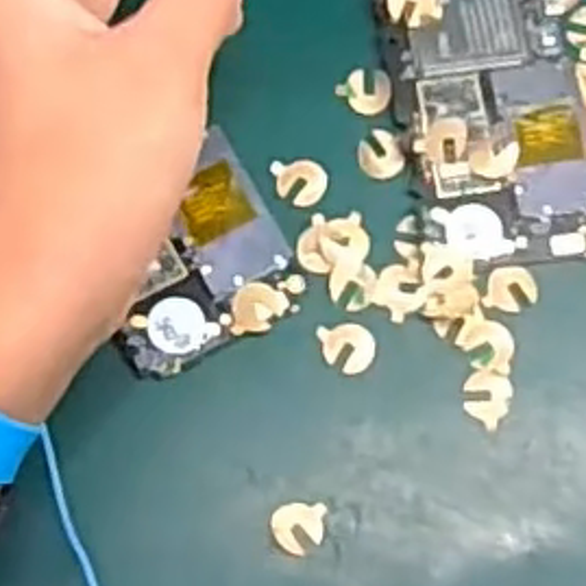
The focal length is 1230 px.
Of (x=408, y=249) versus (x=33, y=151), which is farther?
(x=408, y=249)

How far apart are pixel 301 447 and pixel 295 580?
4.5cm

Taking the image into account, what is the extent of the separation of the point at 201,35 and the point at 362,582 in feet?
0.61

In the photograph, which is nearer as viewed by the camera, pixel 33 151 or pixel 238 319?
pixel 33 151

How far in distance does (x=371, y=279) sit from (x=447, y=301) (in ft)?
0.09

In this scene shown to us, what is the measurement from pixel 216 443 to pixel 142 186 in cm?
12.3

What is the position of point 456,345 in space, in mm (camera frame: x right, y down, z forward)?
(57, 18, 428)

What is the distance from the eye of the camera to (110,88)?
31.7 cm

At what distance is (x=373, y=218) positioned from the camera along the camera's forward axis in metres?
0.44

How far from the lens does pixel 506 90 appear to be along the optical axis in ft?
1.47

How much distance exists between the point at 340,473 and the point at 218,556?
50mm

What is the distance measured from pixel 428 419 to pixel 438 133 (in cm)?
10.2

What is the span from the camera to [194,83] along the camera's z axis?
32.8cm

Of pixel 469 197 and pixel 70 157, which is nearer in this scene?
pixel 70 157

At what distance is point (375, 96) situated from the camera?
0.45 metres

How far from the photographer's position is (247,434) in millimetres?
417

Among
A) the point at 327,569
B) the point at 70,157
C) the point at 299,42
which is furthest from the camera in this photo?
the point at 299,42

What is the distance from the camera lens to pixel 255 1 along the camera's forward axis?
45.8 centimetres

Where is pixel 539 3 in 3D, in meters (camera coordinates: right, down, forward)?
(0.091, -0.106, 0.462)

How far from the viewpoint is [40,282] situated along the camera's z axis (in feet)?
1.03

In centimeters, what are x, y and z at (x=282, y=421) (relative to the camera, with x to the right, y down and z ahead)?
(-0.4, 4.4, 41.8)

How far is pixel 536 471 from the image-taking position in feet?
1.37

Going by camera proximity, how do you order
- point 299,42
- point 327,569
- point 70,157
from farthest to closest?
point 299,42 > point 327,569 > point 70,157
